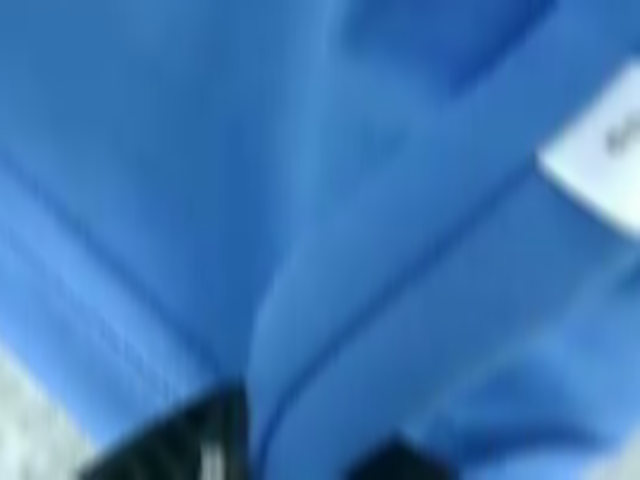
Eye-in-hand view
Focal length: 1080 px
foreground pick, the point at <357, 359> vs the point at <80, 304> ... The point at <357, 359>.
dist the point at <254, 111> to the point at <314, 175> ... 12 millimeters.
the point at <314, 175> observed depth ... 143 millimeters.
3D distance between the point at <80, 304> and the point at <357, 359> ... 55 millimeters.
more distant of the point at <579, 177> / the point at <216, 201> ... The point at <216, 201>.
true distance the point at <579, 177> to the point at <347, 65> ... 41 millimeters.
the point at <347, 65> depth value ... 137 millimeters.
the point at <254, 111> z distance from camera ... 143 millimeters.
